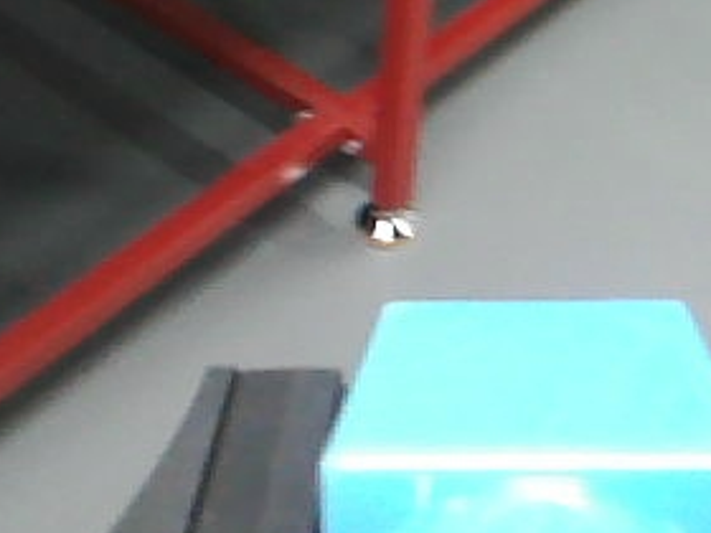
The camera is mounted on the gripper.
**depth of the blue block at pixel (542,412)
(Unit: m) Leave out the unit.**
0.10

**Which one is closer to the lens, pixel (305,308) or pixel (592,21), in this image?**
pixel (305,308)

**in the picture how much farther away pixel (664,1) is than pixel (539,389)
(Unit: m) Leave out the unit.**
1.87

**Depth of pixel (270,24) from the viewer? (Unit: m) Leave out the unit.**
1.90

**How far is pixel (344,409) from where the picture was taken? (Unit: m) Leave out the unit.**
0.11

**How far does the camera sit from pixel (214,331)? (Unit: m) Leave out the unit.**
1.51

